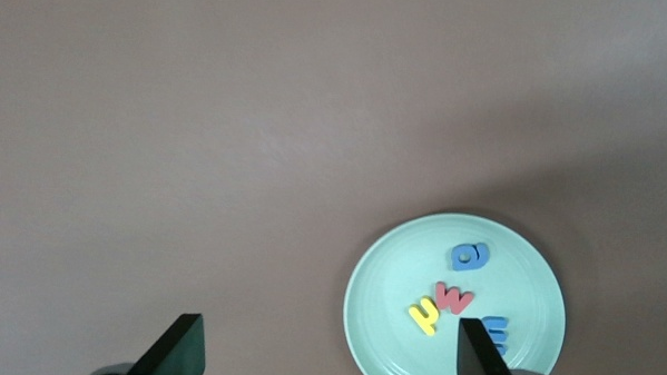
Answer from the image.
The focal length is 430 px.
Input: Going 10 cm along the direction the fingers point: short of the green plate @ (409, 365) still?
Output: Yes
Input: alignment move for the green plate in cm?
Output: Right 5.9 cm, down 14.8 cm
